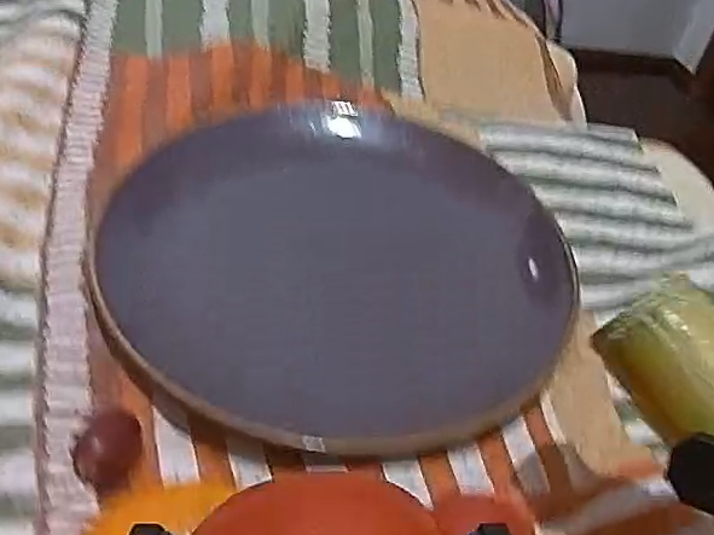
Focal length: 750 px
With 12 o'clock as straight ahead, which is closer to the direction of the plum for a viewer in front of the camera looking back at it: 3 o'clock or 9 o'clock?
3 o'clock
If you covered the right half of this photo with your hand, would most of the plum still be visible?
Yes
